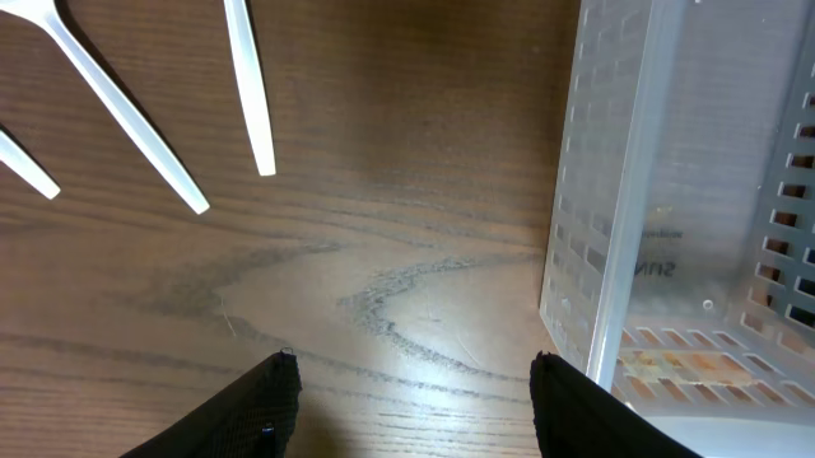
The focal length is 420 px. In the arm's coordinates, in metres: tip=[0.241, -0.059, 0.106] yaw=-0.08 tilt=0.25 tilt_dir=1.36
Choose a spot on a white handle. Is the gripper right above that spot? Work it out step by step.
White handle: at (15, 158)
Where the gripper would land: (401, 248)
Gap right in the picture ≈ -0.185 m
Gap up in the picture ≈ 0.043 m
Picture right, in the arm's axes = (cos(yaw), sin(yaw)) = (cos(-0.08), sin(-0.08)) = (0.997, -0.080)
Picture up, in the arm's axes = (-sin(yaw), cos(yaw)) = (0.080, 0.997)
Move = gap right * picture right + gap up * picture up = -0.185 * (0.997, -0.080) + 0.043 * (0.080, 0.997) = (-0.181, 0.058) m
Target = tip + move = (0.241, -0.059) + (-0.181, 0.058) = (0.060, -0.001) m
Length of the move = sqrt((-0.181)^2 + 0.058^2) = 0.190 m
Lined up (within 0.02 m)? 0.190 >= 0.02, so no
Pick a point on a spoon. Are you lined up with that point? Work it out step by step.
Spoon: at (150, 148)
Where the gripper would land: (401, 248)
Gap right in the picture ≈ -0.120 m
Gap up in the picture ≈ 0.050 m
Picture right, in the arm's axes = (cos(yaw), sin(yaw)) = (cos(-0.08), sin(-0.08)) = (0.997, -0.080)
Picture up, in the arm's axes = (-sin(yaw), cos(yaw)) = (0.080, 0.997)
Move = gap right * picture right + gap up * picture up = -0.120 * (0.997, -0.080) + 0.050 * (0.080, 0.997) = (-0.116, 0.059) m
Target = tip + move = (0.241, -0.059) + (-0.116, 0.059) = (0.125, 0.000) m
Length of the move = sqrt((-0.116)^2 + 0.059^2) = 0.130 m
Lined up (within 0.02 m)? 0.130 >= 0.02, so no
